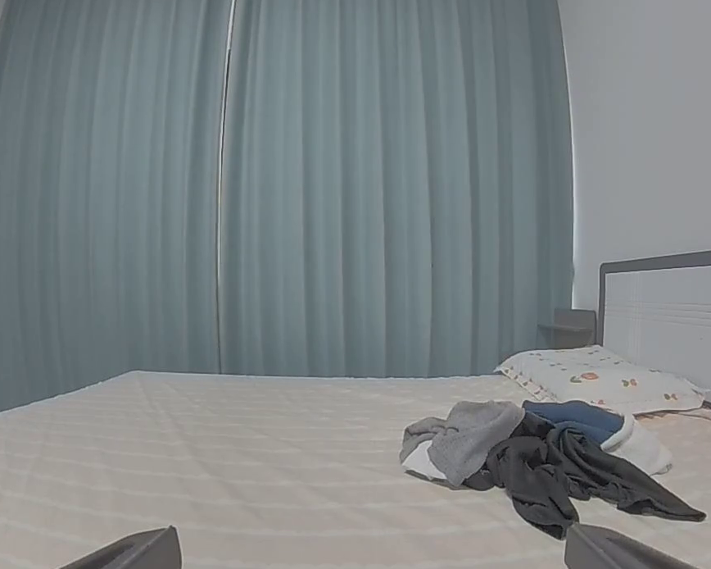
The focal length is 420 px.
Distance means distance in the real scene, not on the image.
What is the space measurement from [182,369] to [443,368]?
1257 mm

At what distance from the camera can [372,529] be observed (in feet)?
1.705

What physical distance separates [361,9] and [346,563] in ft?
7.575

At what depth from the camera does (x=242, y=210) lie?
1.965 m

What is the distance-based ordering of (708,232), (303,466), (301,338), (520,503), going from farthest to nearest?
(301,338)
(708,232)
(303,466)
(520,503)

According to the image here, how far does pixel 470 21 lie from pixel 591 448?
6.880ft

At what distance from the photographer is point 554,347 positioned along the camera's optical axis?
185.8 centimetres

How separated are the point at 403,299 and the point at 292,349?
562 mm

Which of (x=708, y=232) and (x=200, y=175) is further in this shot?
(x=200, y=175)

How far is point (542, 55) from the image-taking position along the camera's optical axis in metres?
1.950

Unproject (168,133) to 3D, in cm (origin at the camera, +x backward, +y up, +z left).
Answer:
(-198.2, 76.3, 92.8)

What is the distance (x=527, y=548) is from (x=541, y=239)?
173.3 centimetres

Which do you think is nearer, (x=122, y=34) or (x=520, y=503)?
(x=520, y=503)

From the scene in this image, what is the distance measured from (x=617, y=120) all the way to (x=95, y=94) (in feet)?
8.250

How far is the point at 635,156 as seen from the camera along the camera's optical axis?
4.568ft

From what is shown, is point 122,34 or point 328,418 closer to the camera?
point 328,418

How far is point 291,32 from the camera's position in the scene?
1.975m

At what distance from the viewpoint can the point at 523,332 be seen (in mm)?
1943

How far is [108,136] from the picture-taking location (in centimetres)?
199.4

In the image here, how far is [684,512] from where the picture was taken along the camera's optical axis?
46.1cm

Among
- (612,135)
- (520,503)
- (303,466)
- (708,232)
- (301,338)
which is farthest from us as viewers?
(301,338)

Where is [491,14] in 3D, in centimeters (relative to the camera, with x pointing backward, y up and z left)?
(-196.0, 141.3, -69.0)

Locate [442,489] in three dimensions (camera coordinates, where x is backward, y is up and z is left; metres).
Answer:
(-0.639, -0.334, -0.143)
